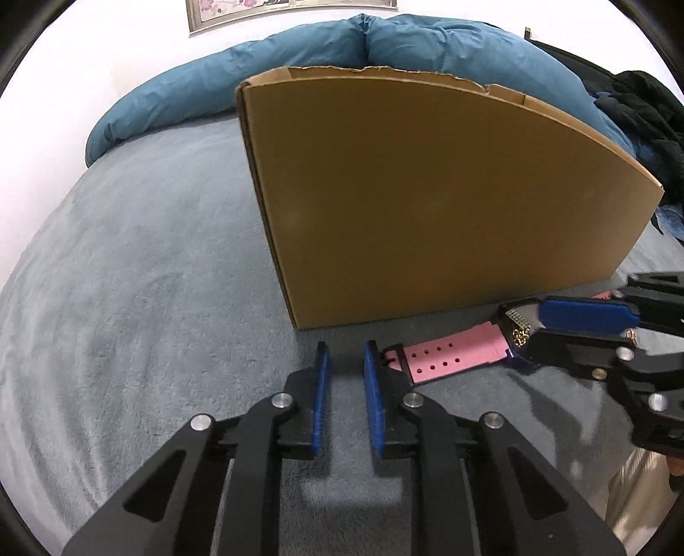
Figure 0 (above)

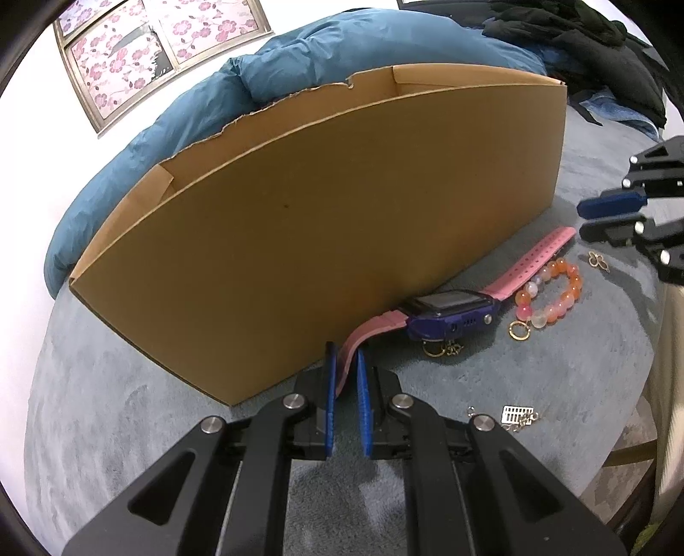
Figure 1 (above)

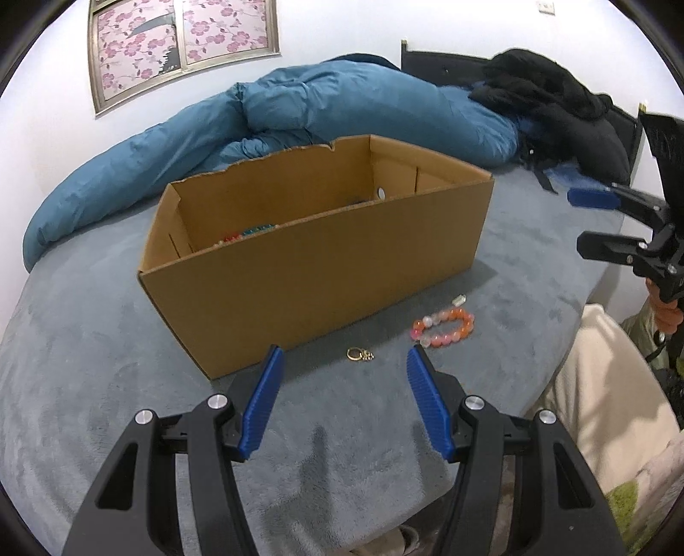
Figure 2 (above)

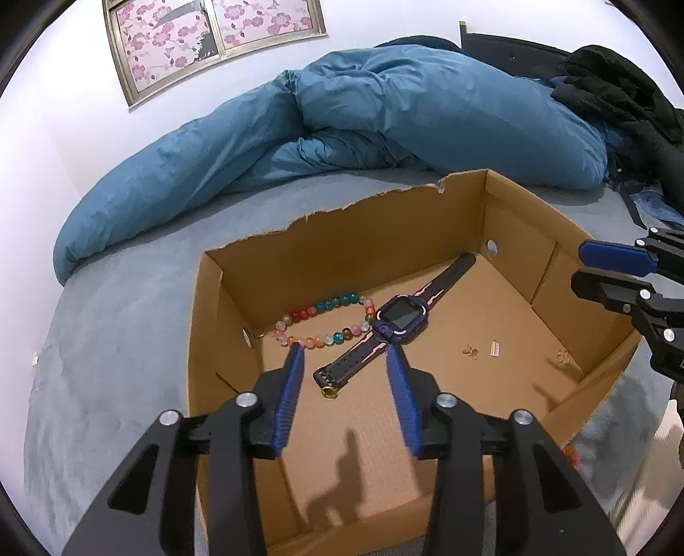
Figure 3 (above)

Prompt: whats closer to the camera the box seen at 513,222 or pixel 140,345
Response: box seen at 513,222

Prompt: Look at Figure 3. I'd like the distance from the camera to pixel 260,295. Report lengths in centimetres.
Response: 23.2

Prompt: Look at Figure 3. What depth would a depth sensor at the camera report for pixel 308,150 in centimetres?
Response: 47.9

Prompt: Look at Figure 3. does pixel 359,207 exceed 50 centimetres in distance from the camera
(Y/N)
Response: N

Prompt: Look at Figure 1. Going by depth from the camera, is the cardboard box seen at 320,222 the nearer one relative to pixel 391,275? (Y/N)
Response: Y

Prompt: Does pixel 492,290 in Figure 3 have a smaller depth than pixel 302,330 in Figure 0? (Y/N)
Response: N

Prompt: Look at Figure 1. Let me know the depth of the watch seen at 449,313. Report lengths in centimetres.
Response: 11.3

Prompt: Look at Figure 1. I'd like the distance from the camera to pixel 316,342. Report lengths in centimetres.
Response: 12.4

